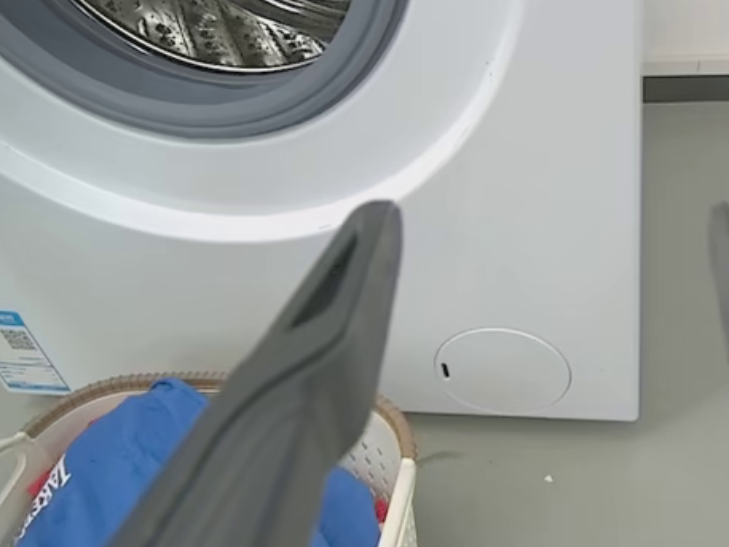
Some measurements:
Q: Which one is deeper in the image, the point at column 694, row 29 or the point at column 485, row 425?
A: the point at column 694, row 29
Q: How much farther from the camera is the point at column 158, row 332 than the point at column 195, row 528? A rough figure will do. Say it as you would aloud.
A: sixty-seven centimetres
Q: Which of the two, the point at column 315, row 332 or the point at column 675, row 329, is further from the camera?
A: the point at column 675, row 329
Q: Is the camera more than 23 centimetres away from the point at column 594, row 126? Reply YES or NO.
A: YES
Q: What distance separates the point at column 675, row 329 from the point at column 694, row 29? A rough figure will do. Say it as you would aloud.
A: forty-seven centimetres
